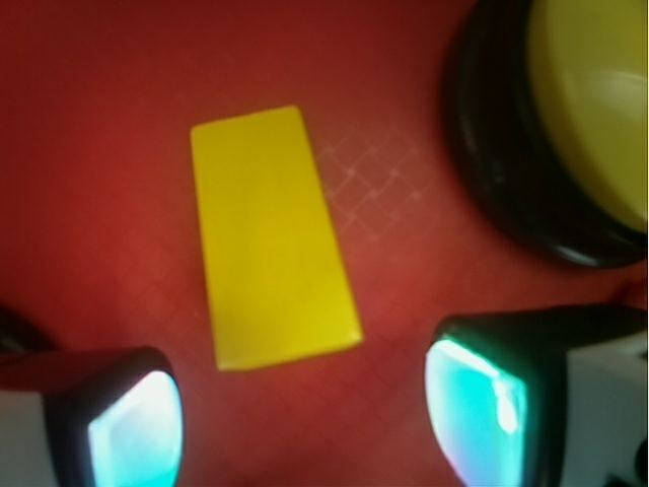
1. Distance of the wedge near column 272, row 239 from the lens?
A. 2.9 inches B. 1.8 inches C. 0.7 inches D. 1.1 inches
A.
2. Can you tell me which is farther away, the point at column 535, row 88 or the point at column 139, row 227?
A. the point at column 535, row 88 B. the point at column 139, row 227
B.
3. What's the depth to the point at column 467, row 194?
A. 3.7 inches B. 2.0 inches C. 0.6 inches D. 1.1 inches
A.
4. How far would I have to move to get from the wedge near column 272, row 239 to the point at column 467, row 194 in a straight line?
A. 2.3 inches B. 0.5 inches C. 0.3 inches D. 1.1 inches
A.
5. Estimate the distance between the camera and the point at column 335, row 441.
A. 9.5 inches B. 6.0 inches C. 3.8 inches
C.
